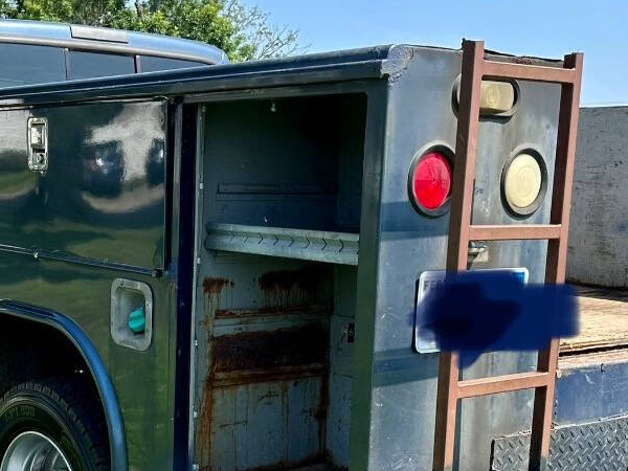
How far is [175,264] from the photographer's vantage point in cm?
273

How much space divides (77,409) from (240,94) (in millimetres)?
1316

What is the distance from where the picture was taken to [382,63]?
211 cm

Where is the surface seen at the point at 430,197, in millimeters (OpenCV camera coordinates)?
(261, -87, 2234)

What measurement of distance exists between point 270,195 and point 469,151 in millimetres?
893

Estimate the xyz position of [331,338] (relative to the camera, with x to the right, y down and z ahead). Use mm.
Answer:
(52, 325, 3106)

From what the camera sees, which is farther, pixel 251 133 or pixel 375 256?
pixel 251 133

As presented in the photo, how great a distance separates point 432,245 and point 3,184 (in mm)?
1847

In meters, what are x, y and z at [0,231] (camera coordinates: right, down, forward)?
(-1.14, -0.01, 3.49)

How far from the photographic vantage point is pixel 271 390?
300 cm

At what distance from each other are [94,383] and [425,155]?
60.7 inches

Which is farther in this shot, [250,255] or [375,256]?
[250,255]

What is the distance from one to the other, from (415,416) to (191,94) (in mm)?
1042

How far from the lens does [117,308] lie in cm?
297

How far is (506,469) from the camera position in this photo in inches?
100

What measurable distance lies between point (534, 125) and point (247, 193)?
841 millimetres

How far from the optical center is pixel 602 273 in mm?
4447

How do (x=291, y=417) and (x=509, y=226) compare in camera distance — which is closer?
(x=509, y=226)

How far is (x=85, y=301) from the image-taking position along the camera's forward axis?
3.11m

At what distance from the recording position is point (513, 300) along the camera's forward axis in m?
2.40

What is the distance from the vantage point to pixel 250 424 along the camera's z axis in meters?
2.95
